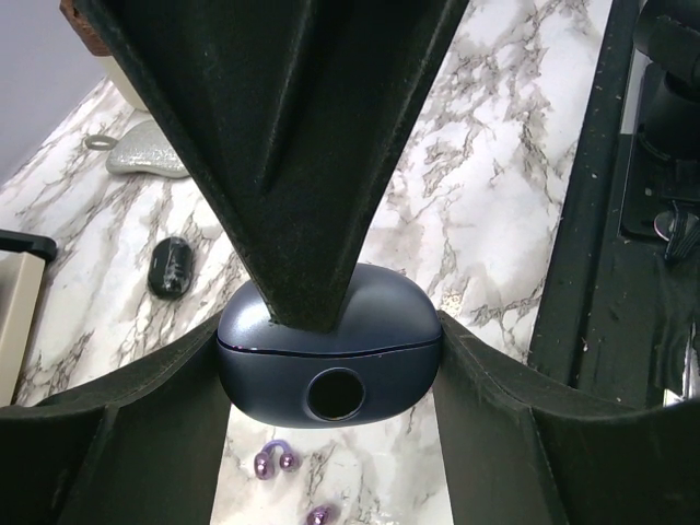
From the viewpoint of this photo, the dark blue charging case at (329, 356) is 11 cm away.
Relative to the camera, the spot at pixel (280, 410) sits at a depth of 11 cm.
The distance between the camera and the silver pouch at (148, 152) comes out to 51 cm.
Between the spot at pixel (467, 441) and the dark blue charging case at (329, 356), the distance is 4 cm.
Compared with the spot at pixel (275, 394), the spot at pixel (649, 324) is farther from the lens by 18 cm.
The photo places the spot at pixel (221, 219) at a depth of 9 cm.
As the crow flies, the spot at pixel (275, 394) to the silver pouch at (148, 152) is 49 cm.
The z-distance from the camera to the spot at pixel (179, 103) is 7 cm.
